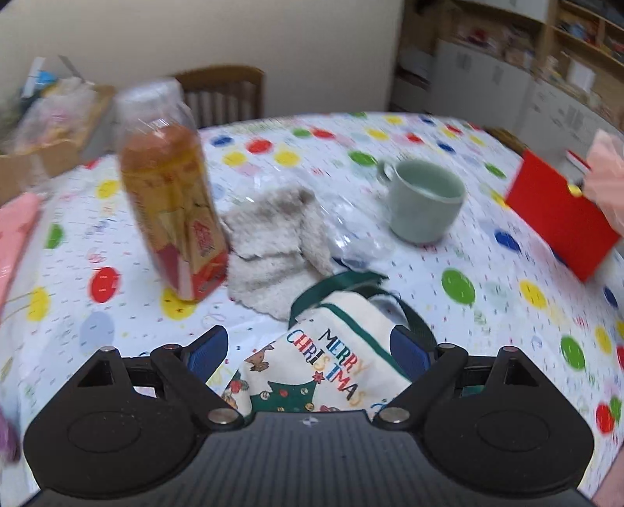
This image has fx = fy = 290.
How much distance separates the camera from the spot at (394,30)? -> I'd estimate 104.7 centimeters.
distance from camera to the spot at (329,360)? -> Maybe 19.1 centimeters.
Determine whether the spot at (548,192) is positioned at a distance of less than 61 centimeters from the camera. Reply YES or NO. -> YES
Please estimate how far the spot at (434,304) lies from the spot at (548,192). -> Close to 29.1 centimeters.
